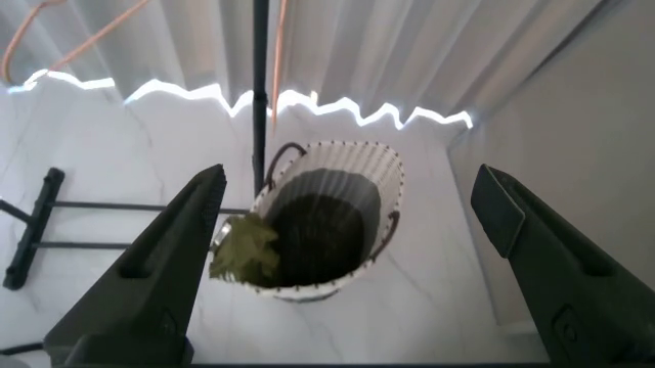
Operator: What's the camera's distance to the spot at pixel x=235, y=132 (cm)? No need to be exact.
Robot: 138 centimetres
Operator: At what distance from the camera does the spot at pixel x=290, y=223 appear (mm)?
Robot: 1181 millimetres
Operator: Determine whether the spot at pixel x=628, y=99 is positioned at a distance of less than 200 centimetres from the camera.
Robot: yes
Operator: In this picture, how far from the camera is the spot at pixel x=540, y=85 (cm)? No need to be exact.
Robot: 114 centimetres
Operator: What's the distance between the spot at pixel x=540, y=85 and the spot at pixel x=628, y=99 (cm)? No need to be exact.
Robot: 29 centimetres
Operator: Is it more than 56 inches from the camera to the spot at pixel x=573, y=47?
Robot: no
